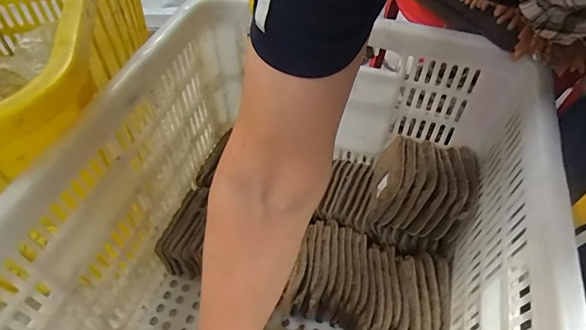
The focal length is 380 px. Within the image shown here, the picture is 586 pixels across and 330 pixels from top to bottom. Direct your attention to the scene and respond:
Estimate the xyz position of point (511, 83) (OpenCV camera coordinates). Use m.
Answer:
(0.252, -0.094, 0.444)

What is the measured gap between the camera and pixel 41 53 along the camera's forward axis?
2.592ft

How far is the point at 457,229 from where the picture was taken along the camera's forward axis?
493 millimetres

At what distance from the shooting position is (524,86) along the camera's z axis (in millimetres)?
438

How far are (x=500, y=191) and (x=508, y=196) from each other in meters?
0.023

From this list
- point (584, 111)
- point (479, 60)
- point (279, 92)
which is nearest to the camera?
point (279, 92)

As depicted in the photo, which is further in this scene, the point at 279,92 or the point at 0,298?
the point at 0,298

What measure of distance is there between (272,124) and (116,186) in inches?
9.40

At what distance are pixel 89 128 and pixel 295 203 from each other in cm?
20.7

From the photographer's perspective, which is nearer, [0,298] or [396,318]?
[0,298]

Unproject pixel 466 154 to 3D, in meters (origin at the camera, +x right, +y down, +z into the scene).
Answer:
(0.238, -0.014, 0.527)

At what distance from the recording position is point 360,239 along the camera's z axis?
544 millimetres

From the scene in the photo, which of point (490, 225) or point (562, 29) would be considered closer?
point (562, 29)

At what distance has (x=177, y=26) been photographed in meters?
0.458

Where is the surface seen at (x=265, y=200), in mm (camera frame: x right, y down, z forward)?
(-21, 27, 295)

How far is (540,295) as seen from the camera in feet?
0.889

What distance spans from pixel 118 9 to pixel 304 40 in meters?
0.516

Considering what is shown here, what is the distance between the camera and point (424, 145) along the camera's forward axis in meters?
0.543

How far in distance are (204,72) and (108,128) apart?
0.204 m

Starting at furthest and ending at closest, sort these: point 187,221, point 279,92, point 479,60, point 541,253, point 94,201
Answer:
point 187,221 > point 479,60 > point 94,201 > point 541,253 > point 279,92

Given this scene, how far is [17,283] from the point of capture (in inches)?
12.67

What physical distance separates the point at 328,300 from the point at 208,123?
12.61 inches

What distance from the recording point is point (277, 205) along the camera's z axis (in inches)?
11.72
